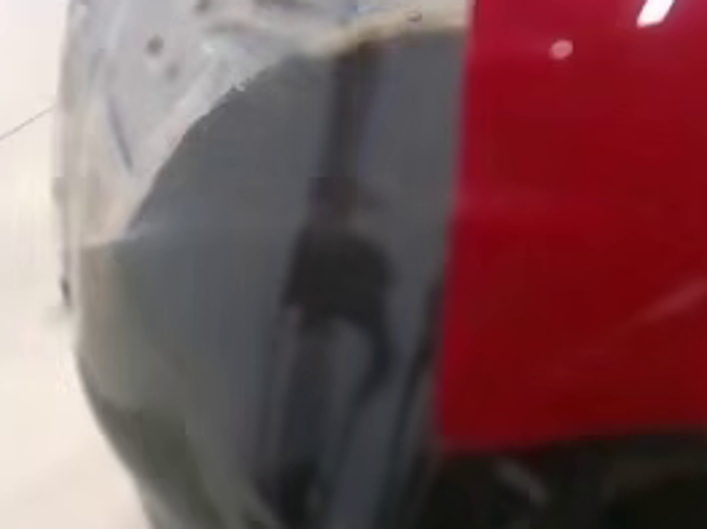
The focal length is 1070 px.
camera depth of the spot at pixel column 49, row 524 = 20.2 centimetres
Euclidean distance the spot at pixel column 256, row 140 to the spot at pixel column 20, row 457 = 11.0 centimetres
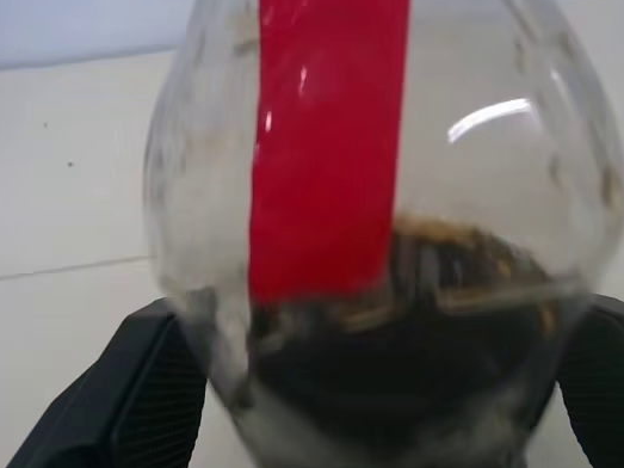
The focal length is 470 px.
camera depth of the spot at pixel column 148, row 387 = 6.7 centimetres
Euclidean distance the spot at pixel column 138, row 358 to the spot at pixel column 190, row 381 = 1.3 centimetres
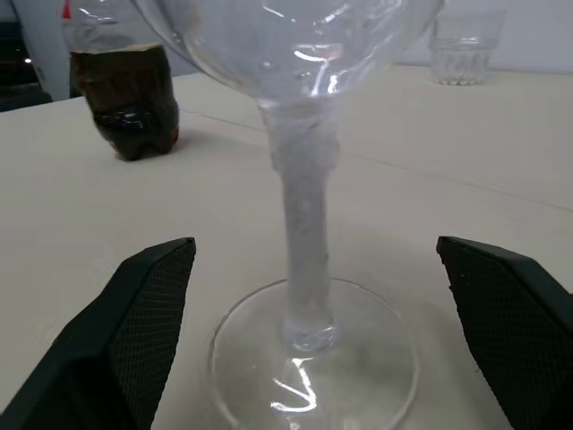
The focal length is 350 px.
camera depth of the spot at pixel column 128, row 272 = 7.0 centimetres
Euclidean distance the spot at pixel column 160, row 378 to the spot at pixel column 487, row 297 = 7.3 centimetres
